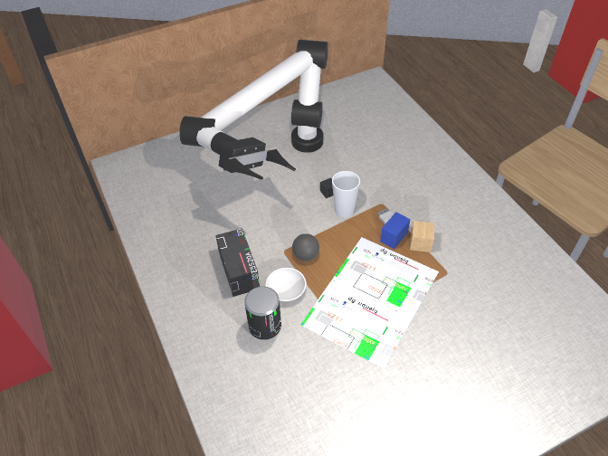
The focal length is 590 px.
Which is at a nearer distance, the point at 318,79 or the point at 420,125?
the point at 318,79

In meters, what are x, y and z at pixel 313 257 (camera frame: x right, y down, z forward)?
(0.023, 0.071, 1.430)

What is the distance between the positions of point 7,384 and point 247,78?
1443 mm

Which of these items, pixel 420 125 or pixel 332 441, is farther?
pixel 420 125

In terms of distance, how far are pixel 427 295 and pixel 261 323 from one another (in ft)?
1.321

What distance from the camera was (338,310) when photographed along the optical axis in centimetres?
136.6

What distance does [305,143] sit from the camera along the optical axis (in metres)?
1.682

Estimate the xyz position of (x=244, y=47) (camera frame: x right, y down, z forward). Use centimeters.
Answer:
(-16.8, -51.0, 167.6)

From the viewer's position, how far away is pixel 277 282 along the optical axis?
1.414 metres

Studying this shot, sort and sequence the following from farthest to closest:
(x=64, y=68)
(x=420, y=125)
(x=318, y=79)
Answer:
(x=420, y=125)
(x=318, y=79)
(x=64, y=68)

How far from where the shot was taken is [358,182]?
1.478 m

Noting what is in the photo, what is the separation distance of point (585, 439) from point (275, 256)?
1365mm

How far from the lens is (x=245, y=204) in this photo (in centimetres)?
158.4

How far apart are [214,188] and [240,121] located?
0.931ft

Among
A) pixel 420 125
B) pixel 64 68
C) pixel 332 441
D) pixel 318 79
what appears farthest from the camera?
pixel 420 125

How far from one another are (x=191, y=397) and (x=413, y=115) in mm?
1066

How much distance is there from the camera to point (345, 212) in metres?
1.527

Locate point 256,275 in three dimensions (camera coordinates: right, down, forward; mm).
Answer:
(-109, 109, 1363)

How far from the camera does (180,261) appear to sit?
4.802ft

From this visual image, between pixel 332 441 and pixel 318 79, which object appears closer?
pixel 332 441

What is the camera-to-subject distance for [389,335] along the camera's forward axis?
4.343 ft

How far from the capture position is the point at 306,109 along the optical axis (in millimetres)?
1618

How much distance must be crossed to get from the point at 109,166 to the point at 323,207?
62.7 cm
